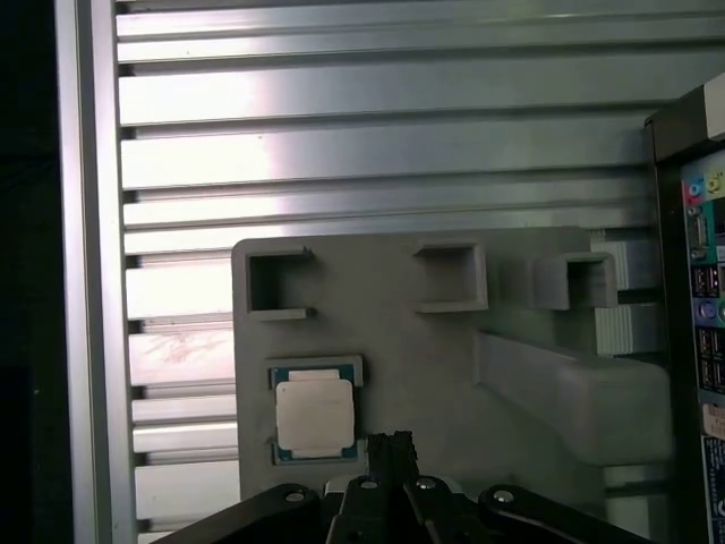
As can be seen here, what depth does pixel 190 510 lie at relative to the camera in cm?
26.8

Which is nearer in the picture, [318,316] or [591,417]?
[591,417]

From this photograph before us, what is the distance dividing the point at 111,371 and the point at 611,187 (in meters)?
0.330

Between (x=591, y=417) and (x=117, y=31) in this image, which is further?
(x=117, y=31)

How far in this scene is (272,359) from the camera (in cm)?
25.7

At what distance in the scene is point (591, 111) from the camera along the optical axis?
282mm

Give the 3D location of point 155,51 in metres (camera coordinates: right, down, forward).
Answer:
(-0.129, -0.142, 0.278)

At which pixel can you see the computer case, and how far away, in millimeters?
[698,285], 256 millimeters

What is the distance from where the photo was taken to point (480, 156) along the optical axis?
0.279 meters

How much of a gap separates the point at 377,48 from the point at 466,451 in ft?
0.833

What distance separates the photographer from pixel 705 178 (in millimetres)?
247

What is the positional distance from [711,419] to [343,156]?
261 millimetres

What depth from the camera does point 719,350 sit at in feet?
0.802

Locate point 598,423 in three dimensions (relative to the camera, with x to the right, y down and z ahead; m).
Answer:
(0.070, 0.042, 0.130)

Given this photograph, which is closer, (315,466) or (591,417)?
(591,417)

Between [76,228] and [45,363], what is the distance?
3.397 ft

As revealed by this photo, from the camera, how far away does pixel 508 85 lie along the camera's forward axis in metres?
0.281

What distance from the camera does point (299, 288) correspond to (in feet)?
0.883
